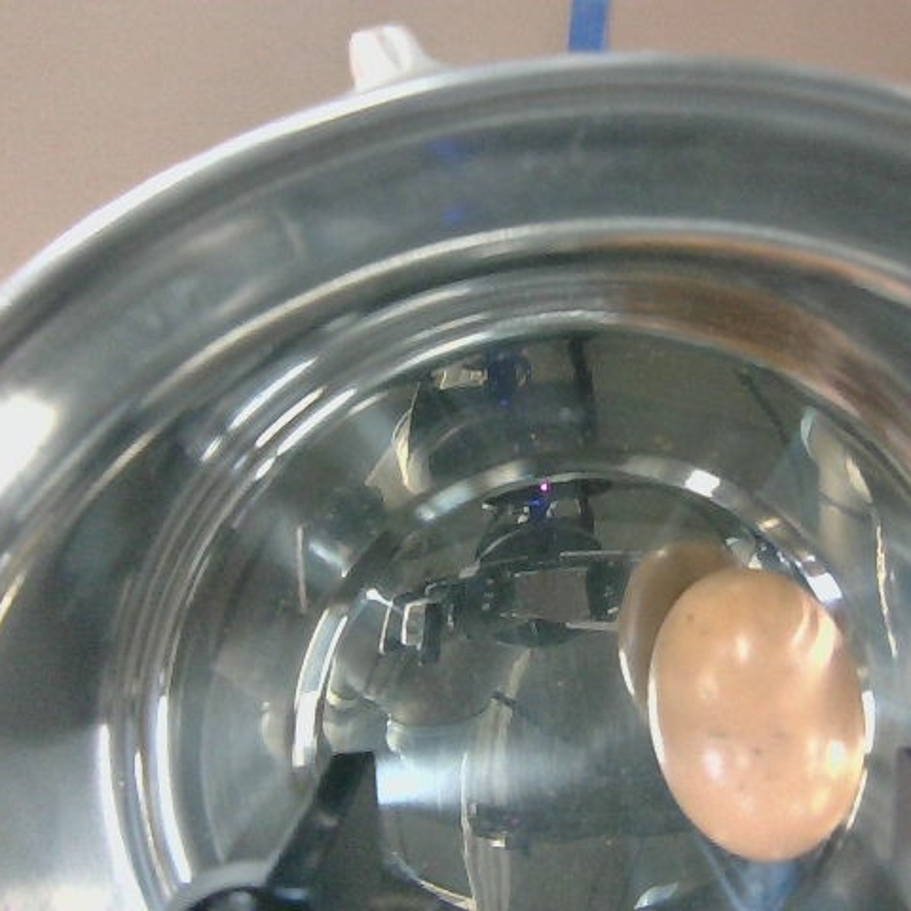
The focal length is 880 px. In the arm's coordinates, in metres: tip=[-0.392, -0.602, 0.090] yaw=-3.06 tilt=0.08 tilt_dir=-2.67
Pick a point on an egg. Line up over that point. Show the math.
Egg: at (754, 687)
Where the gripper would land: (600, 681)
Gap right in the picture: about 0.024 m
Gap up in the picture: about 0.014 m
Picture right, in the arm's axes = (cos(yaw), sin(yaw)) = (cos(-3.06), sin(-3.06)) = (-0.997, -0.082)
Picture up, in the arm's axes = (-sin(yaw), cos(yaw)) = (0.082, -0.997)
Move = gap right * picture right + gap up * picture up = 0.024 * (-0.997, -0.082) + 0.014 * (0.082, -0.997) = (-0.023, -0.016) m
New position = tip + move = (-0.392, -0.602) + (-0.023, -0.016) = (-0.415, -0.618) m
Length of the move = sqrt((-0.023)^2 + (-0.016)^2) = 0.028 m
Lined up before moving (within 0.02 m)? 0.028 >= 0.02, so no
